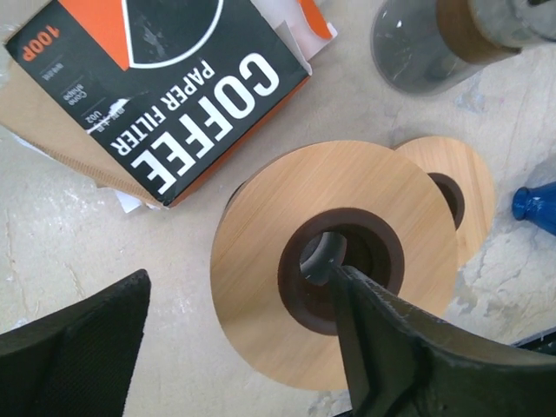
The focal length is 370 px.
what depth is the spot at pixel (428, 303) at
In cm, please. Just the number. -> 18.3
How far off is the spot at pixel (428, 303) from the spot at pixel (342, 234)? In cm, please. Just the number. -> 5.3
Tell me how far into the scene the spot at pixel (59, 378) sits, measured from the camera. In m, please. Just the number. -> 0.076
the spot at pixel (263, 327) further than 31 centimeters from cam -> no
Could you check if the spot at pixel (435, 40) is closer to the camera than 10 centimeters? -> no
